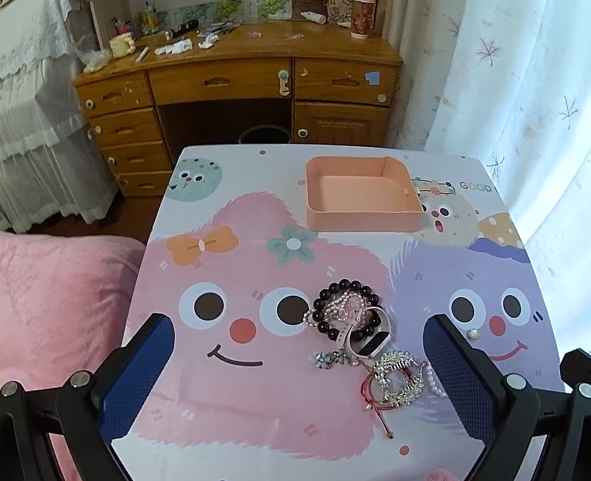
Find the distance between the silver leaf hair clip at pixel <396, 376> and the camera. 32.7 cm.
Find the distance between the cartoon-print cloth at pixel <249, 388> and the camera. 32.0 cm.
Find the distance between the empty pink tray at pixel <362, 219> and the camera. 43.0 cm.
Find the distance between the surface at <450, 82> and the camera. 52.5 cm.
Find the distance between the wooden desk at pixel <239, 79> and the camera. 84.0 cm.
